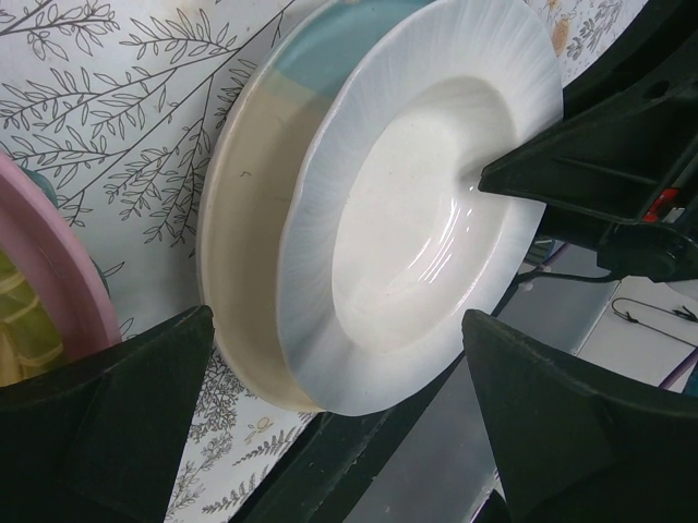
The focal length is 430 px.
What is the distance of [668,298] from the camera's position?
2126 millimetres

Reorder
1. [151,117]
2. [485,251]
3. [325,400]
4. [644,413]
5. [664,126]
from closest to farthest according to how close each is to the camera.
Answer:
[644,413], [151,117], [325,400], [664,126], [485,251]

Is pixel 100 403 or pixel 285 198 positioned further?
pixel 285 198

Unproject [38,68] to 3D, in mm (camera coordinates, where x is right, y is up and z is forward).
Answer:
(-88, 58, 123)

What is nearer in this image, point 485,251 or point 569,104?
point 569,104

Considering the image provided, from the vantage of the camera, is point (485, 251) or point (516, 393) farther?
point (485, 251)

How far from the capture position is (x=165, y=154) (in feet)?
0.515

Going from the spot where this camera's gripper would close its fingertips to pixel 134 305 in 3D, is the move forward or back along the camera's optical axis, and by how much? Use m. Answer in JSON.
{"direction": "forward", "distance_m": 0.019}

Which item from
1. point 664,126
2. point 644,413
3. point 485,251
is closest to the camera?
point 644,413

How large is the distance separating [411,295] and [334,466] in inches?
6.66

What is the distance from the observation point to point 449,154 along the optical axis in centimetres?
21.6

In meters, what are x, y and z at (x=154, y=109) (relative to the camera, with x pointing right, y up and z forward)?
(-0.065, 0.055, 0.149)

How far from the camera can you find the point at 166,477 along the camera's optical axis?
0.368 ft

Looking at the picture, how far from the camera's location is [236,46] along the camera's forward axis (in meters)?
0.161

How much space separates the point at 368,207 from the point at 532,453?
131mm

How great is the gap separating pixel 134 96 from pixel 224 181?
0.135 ft

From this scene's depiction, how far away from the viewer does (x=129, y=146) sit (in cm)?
14.8

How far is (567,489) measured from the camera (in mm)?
81

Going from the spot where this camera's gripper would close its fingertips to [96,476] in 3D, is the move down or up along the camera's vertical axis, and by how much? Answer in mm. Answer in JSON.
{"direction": "down", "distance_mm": 22}

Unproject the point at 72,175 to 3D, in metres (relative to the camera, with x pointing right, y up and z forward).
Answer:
(-0.088, 0.029, 0.139)

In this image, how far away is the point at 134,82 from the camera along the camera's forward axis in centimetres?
14.2

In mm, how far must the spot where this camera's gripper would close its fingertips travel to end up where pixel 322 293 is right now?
10

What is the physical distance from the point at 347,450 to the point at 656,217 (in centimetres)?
25.4

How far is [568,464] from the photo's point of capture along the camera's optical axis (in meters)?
0.081

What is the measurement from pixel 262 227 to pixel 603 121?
0.159m

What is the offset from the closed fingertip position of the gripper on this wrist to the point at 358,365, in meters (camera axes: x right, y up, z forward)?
(0.009, -0.027, 0.042)

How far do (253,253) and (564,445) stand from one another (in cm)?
12.0
